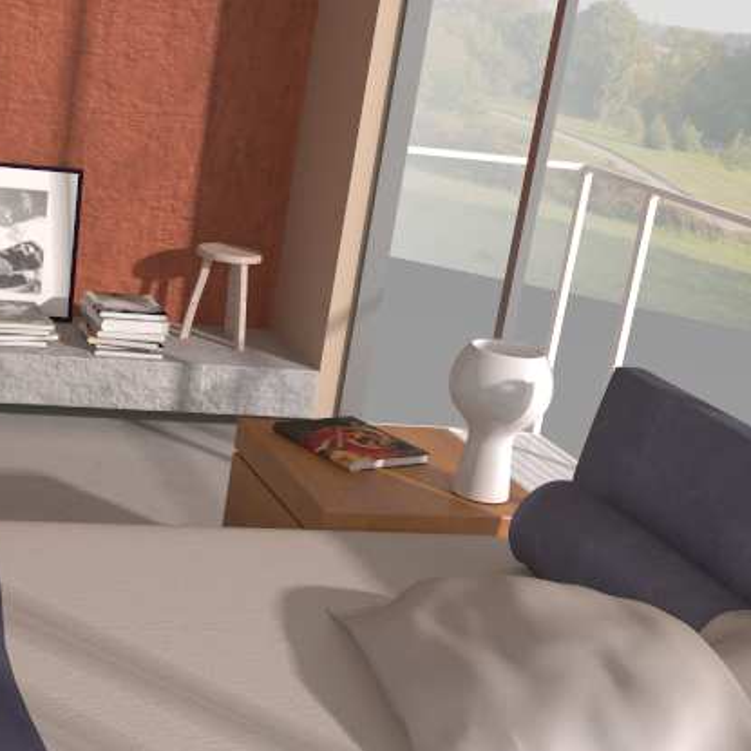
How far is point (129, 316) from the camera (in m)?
5.618
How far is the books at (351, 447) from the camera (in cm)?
380.2
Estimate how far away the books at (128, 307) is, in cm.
563.4
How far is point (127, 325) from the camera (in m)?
5.633
